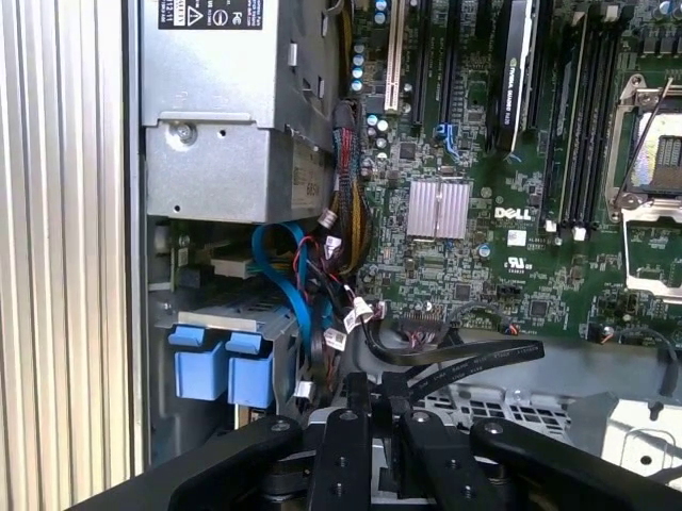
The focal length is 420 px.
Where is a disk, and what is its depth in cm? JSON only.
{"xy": [200, 374], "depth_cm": 22.3}
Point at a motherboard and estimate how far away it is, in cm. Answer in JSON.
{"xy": [481, 244], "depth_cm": 32.0}
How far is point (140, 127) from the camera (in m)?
0.20
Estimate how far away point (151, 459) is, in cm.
23.5
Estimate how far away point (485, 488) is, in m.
0.08
